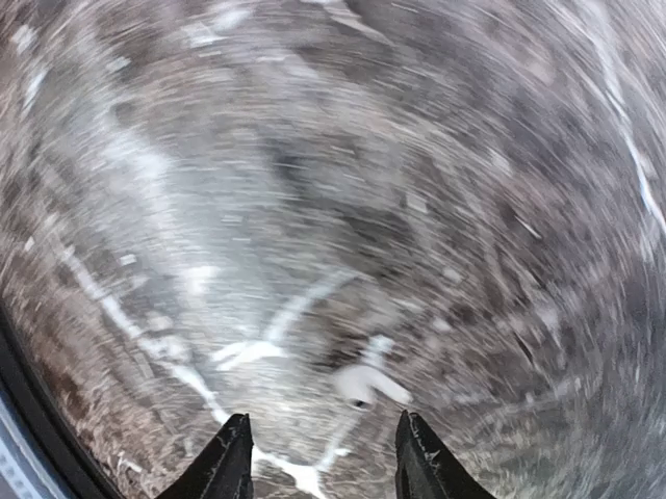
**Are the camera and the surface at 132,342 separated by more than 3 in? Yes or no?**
yes

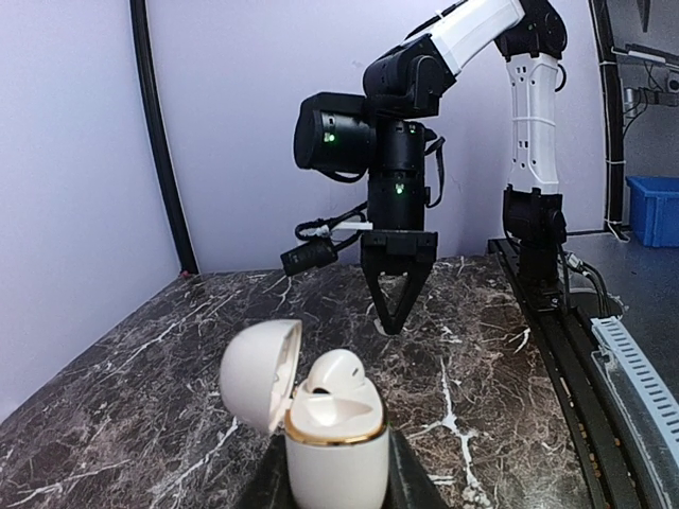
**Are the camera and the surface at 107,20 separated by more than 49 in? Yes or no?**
no

